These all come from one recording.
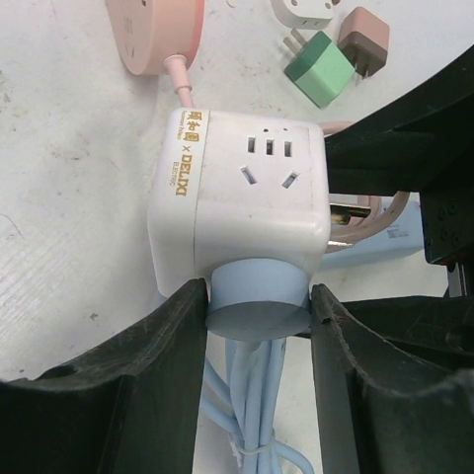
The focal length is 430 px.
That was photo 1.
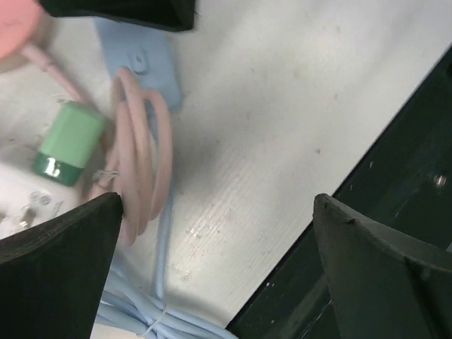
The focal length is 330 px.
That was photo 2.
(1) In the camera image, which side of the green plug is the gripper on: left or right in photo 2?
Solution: right
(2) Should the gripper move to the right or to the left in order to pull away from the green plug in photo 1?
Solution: left
